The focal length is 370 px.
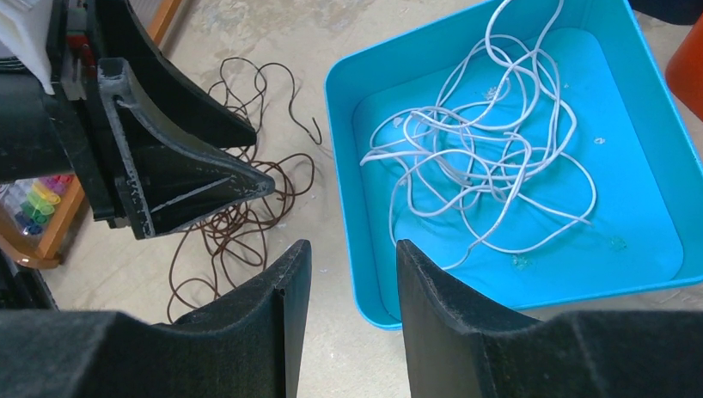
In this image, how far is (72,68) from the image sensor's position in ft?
0.509

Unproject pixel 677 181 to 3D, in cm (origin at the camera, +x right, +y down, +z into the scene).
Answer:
(17.3, -0.9, 19.4)

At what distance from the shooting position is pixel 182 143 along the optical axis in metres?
0.184

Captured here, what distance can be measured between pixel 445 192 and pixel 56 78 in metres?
0.224

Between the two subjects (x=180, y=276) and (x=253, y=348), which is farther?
(x=180, y=276)

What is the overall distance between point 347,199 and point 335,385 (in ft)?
0.452

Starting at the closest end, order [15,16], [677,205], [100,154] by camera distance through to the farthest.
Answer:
[15,16] → [100,154] → [677,205]

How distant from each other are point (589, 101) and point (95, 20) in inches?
11.23

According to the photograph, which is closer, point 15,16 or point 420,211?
point 15,16

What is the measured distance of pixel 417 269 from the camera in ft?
0.347

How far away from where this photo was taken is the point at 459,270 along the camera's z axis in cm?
25.2

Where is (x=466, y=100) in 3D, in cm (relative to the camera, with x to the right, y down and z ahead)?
(8.6, -7.4, 27.9)

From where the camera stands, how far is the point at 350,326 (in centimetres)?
27.6

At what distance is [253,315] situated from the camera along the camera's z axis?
0.074 metres

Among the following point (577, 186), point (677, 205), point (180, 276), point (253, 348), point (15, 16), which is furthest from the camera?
point (180, 276)

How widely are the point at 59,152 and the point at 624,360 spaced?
221 millimetres

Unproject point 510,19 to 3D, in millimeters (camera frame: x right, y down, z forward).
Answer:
(105, -119, 246)

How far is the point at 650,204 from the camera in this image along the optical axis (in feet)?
0.719

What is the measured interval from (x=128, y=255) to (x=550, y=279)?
1.268 ft

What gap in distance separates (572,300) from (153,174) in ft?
0.758

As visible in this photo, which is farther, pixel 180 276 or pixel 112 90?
pixel 180 276

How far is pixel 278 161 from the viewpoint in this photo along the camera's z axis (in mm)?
337

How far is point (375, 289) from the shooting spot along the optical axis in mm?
257
